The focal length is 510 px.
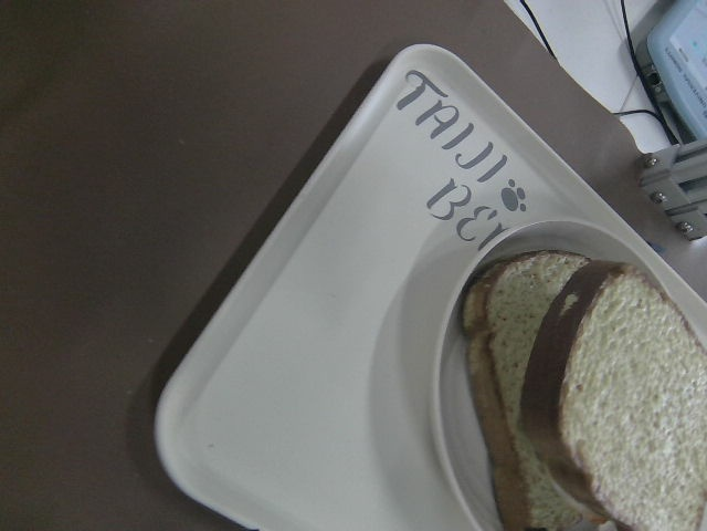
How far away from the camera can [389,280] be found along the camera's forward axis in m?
0.280

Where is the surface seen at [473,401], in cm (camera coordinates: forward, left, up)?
(28.5, -6.6, -7.3)

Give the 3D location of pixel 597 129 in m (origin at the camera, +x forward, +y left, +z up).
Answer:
(0.372, -0.176, 0.100)

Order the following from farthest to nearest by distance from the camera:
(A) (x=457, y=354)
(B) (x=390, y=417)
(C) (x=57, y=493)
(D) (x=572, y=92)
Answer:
(D) (x=572, y=92)
(A) (x=457, y=354)
(B) (x=390, y=417)
(C) (x=57, y=493)

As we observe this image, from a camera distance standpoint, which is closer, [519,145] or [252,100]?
[252,100]

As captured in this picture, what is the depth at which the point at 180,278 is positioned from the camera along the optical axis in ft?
0.782

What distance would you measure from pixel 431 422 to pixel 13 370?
19.4 cm

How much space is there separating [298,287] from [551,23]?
11.40 inches

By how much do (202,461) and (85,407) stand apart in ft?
0.176

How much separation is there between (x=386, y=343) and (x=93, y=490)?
0.484 feet

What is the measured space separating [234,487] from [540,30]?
35.9cm

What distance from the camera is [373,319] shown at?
0.272 meters

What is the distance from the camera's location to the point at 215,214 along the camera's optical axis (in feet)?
0.822

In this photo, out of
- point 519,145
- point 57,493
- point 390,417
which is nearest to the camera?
point 57,493

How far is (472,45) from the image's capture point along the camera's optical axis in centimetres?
33.7

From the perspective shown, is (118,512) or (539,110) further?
(539,110)

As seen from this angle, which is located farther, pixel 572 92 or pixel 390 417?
pixel 572 92

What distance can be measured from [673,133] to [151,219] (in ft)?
1.394

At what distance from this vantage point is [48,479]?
203 mm

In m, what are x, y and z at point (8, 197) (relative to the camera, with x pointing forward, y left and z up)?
(0.216, 0.146, 0.030)

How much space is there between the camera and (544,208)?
1.103ft

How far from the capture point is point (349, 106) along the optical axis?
0.292 m

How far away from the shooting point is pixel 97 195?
0.231 metres
